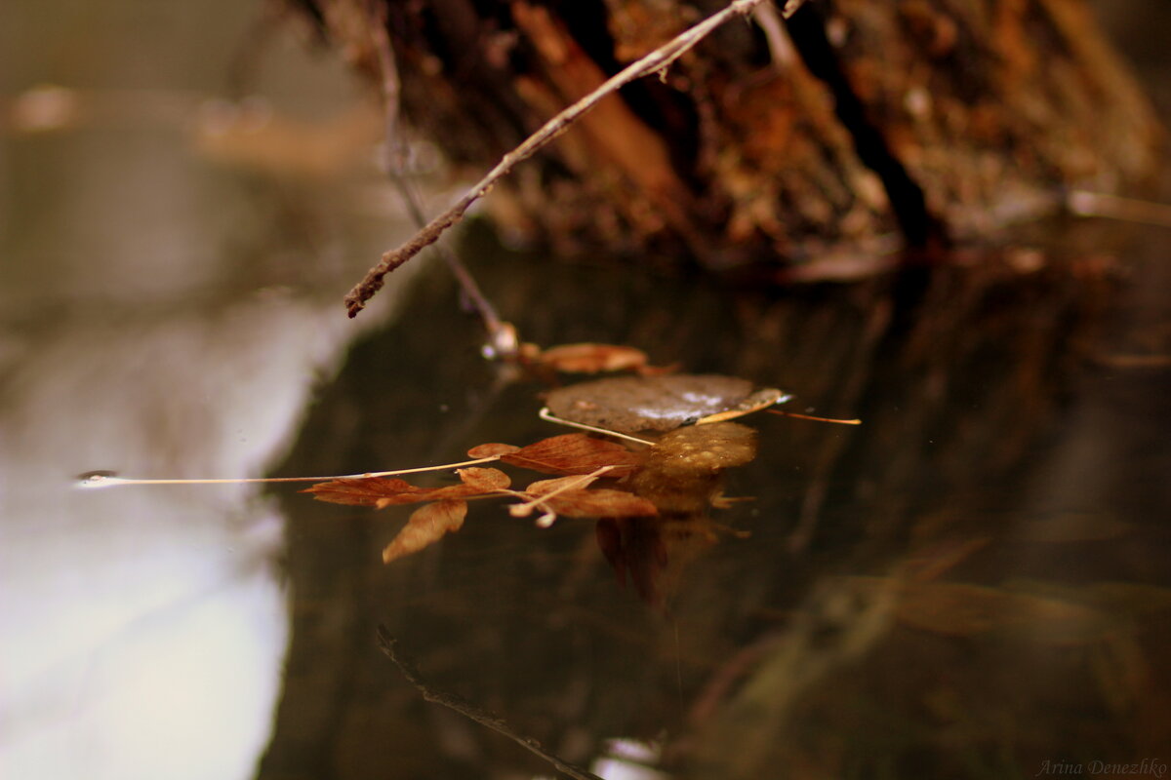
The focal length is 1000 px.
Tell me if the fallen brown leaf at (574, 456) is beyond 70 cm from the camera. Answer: No.
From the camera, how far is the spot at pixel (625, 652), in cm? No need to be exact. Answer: Roughly 21 cm.
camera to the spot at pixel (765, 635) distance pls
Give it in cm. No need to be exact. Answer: Roughly 21 cm.
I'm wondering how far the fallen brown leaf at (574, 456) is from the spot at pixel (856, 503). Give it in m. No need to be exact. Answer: Roughly 0.07 m.
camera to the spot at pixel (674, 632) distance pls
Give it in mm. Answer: Roughly 210 mm.
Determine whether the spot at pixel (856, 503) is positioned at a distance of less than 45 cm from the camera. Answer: Yes.
